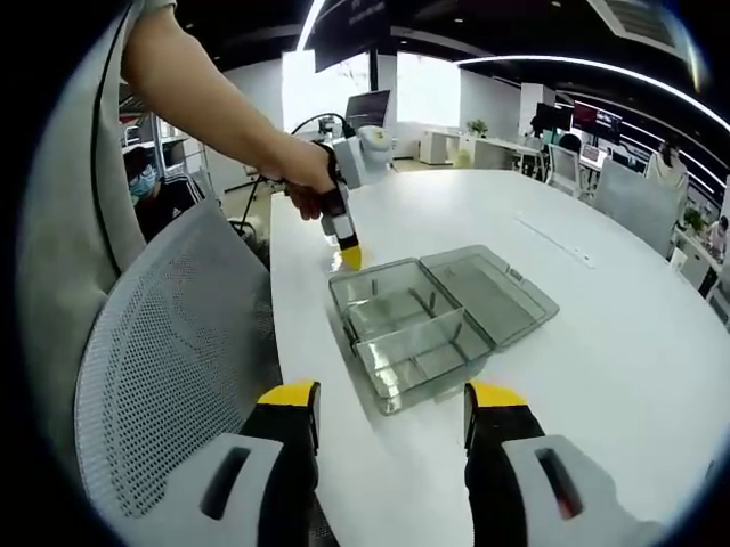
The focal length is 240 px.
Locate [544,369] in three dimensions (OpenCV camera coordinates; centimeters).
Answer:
(18.4, 10.6, 21.7)

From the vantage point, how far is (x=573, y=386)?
0.625 feet

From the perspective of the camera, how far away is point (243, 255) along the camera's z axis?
32.8 centimetres

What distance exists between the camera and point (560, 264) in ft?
1.255

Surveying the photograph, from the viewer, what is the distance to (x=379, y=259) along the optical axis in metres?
0.398

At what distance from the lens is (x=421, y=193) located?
684mm

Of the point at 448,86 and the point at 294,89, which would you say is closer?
the point at 294,89

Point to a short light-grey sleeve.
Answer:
[159,5]

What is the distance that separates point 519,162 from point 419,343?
4341 millimetres

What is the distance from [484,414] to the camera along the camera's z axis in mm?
75

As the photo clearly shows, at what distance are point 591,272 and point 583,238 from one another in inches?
7.57

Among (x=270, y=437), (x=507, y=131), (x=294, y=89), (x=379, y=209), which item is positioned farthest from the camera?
(x=507, y=131)

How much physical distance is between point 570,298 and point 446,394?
0.277 meters

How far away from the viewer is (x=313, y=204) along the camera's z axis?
309 millimetres

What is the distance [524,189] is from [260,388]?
1028 millimetres

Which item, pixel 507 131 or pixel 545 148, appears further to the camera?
pixel 507 131

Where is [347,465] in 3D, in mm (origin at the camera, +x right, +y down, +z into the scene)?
(-31, 157, 154)

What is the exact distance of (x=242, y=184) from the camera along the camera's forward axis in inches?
142.27
